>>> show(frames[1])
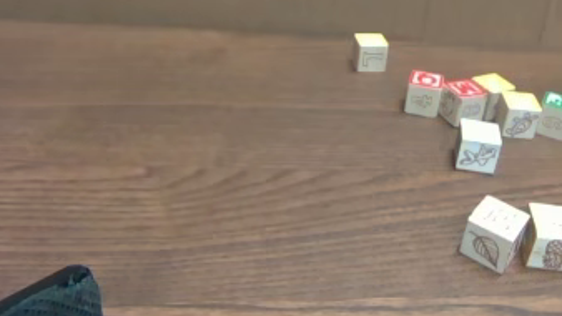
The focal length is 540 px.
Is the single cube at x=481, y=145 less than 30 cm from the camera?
no

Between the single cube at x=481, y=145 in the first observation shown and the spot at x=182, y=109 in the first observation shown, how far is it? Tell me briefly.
approx 25.1 cm

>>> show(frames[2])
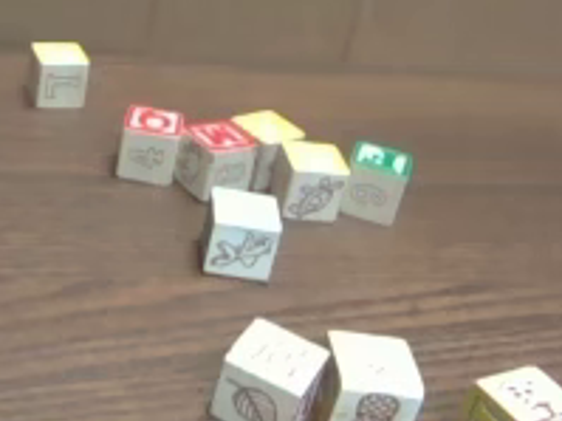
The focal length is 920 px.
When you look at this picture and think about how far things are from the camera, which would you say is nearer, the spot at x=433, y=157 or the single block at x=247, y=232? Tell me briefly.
The single block at x=247, y=232 is closer.

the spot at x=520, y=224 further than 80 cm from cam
no

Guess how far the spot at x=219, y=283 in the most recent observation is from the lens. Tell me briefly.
42.7 cm from the camera.

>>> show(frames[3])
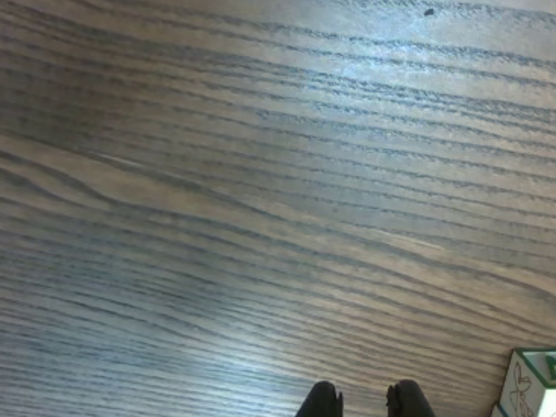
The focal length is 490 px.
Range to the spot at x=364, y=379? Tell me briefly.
Looks like 21.0 cm.

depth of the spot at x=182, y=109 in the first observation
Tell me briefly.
It's 47.8 cm away.

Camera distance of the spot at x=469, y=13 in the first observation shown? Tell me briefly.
Estimated at 59.0 cm.

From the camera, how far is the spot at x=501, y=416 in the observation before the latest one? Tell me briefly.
Estimated at 35.5 cm.

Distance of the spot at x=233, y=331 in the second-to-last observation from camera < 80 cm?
yes

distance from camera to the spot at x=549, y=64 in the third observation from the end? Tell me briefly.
About 57.5 cm from the camera.

